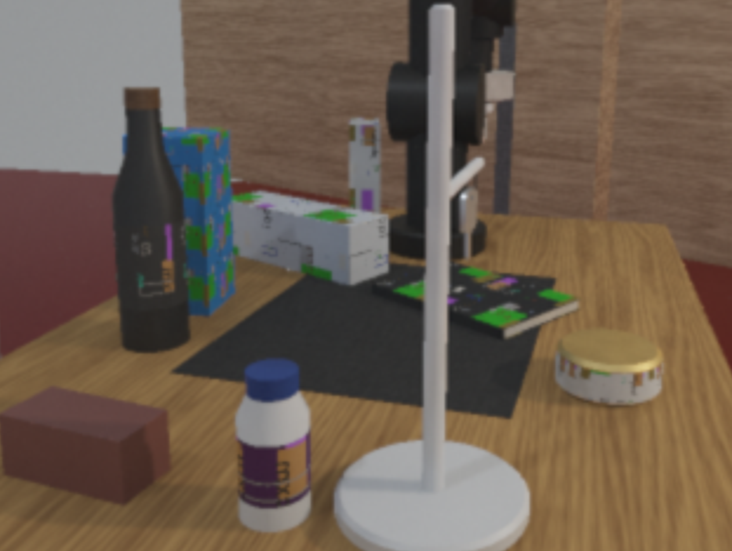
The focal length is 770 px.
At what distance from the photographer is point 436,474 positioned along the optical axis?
1.533ft

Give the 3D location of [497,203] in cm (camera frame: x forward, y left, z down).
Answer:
(271.5, -47.0, -25.5)

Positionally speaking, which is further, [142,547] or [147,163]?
[147,163]

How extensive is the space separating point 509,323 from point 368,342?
0.135 metres

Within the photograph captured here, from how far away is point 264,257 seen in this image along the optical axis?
0.975 m

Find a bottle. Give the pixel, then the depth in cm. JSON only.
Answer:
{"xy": [149, 234], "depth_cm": 68.3}

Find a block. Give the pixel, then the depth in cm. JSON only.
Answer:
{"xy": [85, 443], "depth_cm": 49.2}

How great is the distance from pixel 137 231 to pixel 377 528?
1.182 feet

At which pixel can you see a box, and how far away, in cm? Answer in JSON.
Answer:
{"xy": [311, 236], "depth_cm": 91.1}

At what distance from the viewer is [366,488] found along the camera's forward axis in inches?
18.80

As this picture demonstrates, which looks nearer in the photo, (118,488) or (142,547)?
(142,547)

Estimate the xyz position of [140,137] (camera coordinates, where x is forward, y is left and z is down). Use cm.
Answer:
(67.2, 19.2, -11.8)

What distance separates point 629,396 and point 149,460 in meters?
0.347

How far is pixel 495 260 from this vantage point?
3.242ft

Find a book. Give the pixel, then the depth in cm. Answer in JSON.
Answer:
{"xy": [483, 300], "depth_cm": 80.0}

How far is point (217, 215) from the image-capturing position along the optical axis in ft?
2.634

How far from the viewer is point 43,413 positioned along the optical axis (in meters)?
0.517

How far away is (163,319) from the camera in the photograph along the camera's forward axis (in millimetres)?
709

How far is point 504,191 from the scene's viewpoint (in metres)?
2.696

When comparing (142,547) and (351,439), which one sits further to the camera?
(351,439)

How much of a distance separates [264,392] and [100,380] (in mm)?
271
